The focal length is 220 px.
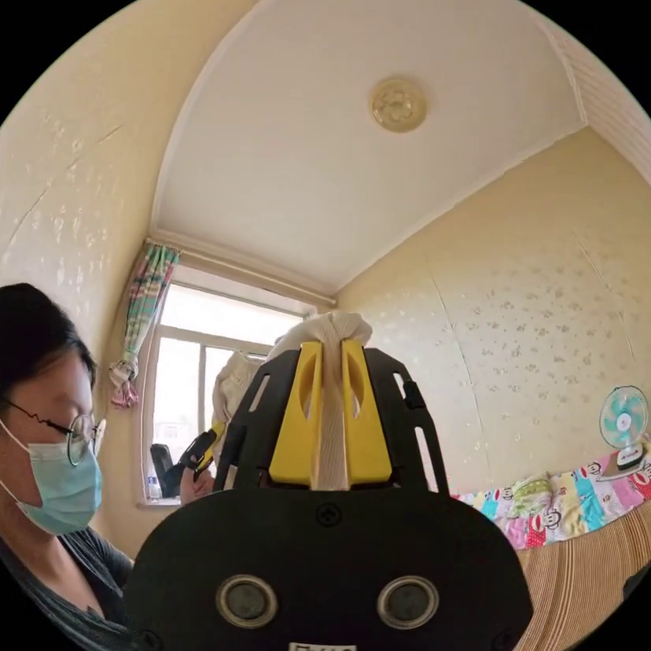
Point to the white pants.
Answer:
[328,333]

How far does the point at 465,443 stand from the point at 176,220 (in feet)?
11.677

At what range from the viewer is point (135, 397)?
4.432ft

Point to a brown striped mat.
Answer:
(595, 581)

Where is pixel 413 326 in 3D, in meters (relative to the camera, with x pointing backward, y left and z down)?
(-2.178, -0.920, 0.002)

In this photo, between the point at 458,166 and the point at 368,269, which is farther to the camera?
the point at 368,269

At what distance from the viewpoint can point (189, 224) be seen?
6.563 feet

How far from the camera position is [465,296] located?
1.797 metres

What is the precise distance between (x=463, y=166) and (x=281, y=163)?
1710 millimetres

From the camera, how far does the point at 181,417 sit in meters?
1.654

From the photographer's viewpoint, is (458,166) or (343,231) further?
(343,231)

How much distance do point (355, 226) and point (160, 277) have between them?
2.049 meters

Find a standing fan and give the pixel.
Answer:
[623, 424]

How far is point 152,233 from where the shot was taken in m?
1.880

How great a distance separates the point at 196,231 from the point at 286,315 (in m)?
1.556

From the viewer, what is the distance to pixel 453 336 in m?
1.826

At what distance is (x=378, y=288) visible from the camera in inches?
104.38

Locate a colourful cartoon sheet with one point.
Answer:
[571, 503]

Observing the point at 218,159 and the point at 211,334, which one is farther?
the point at 211,334

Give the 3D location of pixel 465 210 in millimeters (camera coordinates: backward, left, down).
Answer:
(-1885, -1461, -1249)

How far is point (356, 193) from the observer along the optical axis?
6.388 ft

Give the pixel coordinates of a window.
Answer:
[194, 369]
